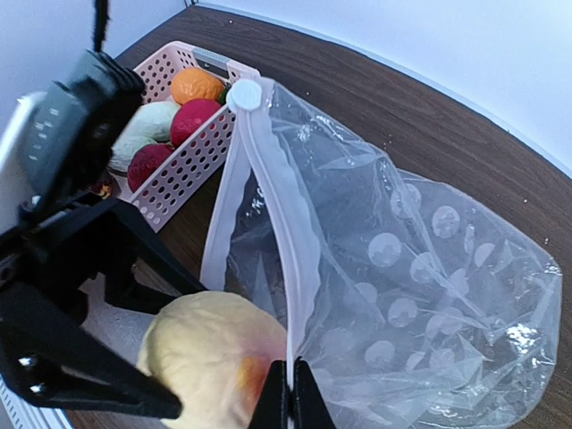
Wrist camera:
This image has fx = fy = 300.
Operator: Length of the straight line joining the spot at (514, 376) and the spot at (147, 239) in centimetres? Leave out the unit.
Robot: 35.7
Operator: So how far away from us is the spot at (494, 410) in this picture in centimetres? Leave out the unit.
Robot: 21.4
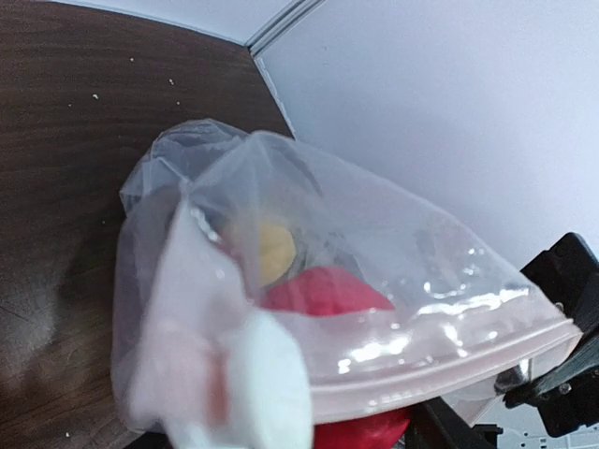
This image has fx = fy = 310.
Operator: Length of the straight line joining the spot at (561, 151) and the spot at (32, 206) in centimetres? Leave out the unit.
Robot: 62.9
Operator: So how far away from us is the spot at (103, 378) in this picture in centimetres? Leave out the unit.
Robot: 17.1
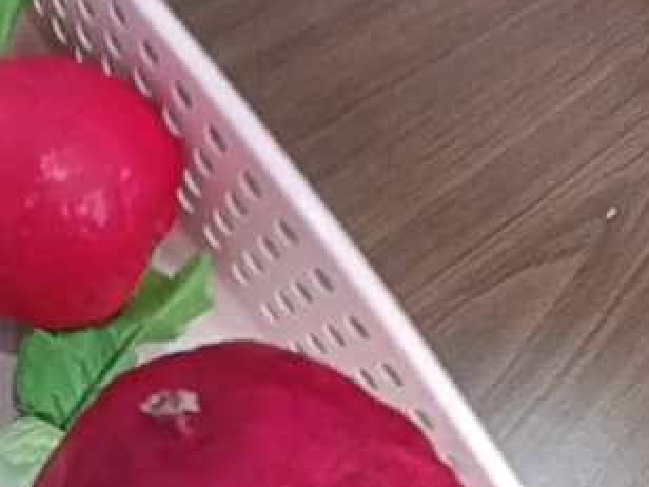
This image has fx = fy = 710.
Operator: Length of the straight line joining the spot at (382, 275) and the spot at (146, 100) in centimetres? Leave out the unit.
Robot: 11.2
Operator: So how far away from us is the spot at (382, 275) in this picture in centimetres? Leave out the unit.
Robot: 26.2
